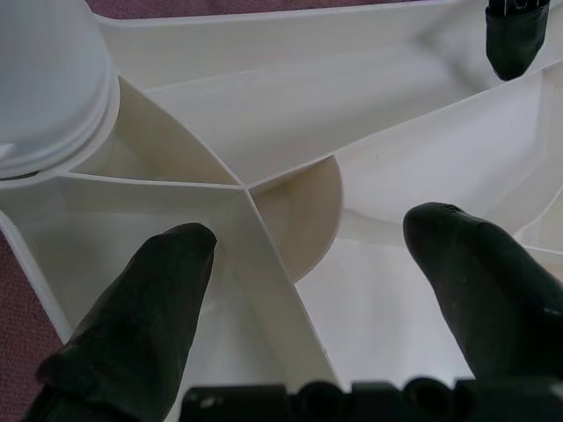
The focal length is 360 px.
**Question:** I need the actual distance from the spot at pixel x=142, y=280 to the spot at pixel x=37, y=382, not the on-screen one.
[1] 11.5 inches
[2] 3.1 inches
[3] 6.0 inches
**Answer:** 2

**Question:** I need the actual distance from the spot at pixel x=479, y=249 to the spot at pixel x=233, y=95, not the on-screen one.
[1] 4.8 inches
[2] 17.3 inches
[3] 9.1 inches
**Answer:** 1

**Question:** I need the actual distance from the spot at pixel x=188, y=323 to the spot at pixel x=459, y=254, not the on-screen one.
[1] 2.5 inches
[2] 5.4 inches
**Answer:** 1

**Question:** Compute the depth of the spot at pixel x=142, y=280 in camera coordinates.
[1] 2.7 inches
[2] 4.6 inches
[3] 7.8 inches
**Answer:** 1

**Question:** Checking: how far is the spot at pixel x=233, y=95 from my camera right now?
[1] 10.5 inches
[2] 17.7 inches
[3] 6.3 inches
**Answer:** 3

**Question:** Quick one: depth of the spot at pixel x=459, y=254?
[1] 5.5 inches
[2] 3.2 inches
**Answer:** 2

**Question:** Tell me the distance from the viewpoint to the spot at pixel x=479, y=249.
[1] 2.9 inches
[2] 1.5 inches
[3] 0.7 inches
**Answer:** 1

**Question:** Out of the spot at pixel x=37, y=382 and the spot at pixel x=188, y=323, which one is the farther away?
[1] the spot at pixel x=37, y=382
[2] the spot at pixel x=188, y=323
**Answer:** 1

